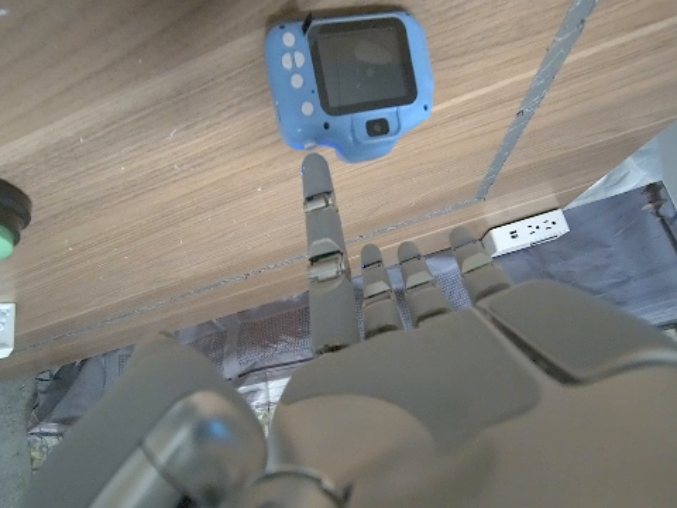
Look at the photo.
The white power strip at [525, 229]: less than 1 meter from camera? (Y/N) Y
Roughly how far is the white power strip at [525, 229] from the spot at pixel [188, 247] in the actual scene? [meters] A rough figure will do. 0.59 meters
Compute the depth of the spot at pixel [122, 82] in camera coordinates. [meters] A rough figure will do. 0.16 meters
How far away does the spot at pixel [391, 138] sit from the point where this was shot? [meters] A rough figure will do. 0.15 meters
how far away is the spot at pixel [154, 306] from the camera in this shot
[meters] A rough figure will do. 0.56 meters
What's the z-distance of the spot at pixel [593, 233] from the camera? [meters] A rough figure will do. 0.61 meters
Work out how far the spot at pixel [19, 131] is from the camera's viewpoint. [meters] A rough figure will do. 0.17 meters
